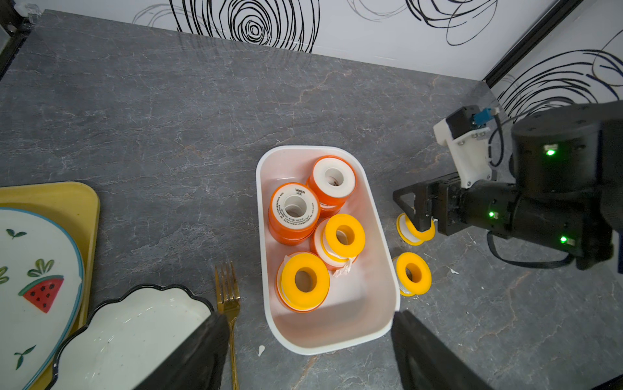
### Check if the scalloped dish located at <134, 324> is closer to camera than the yellow tray located at <67, 203>.
yes

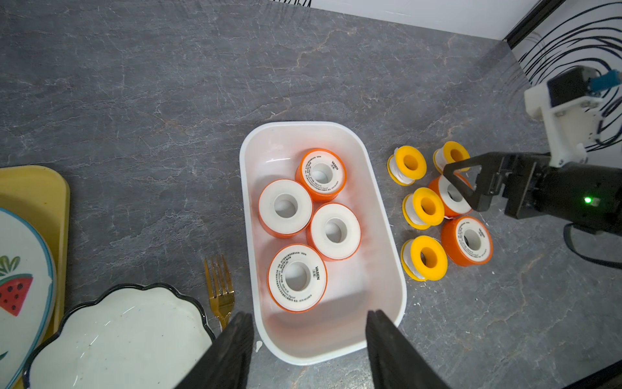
### Check if the white scalloped dish located at <118, 337> is closer to camera than pixel <330, 74>.
yes

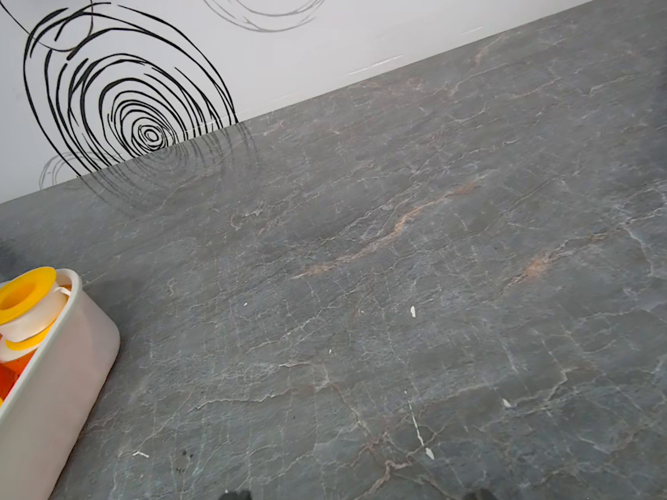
### Check if the grey table located at <535, 300> is closer to camera than pixel <535, 129>.
yes

